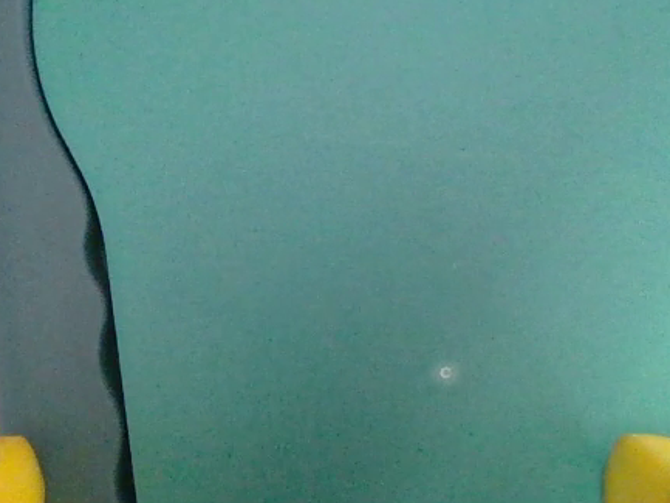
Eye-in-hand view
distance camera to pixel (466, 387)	9.4cm
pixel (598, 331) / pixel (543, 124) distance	3.3cm
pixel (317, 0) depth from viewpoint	9.8cm
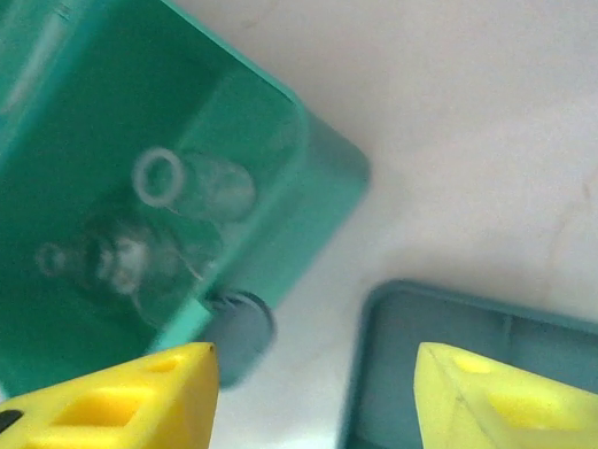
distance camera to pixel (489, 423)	6.2cm
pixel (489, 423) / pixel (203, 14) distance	36.9cm
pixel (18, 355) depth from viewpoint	26.7cm
